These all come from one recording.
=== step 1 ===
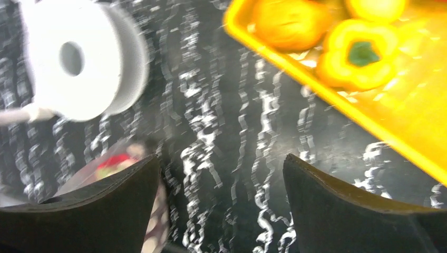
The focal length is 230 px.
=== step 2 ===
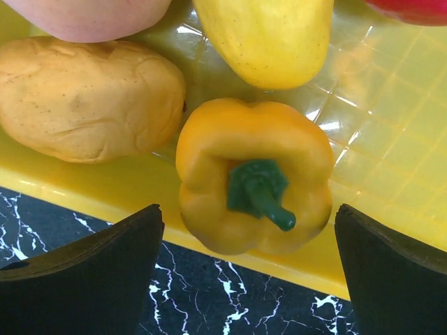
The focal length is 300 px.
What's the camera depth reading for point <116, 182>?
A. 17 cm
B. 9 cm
A
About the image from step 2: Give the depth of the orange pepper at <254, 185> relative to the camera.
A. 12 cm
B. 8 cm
A
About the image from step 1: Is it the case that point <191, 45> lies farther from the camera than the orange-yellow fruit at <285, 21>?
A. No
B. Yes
B
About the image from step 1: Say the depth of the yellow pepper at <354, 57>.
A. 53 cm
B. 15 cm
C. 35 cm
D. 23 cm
D
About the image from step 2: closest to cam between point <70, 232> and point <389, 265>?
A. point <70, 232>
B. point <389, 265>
B
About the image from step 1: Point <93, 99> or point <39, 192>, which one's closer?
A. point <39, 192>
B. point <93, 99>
B
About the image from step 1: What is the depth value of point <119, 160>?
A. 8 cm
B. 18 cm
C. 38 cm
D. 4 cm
C
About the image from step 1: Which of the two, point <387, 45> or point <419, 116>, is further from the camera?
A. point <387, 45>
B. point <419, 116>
B
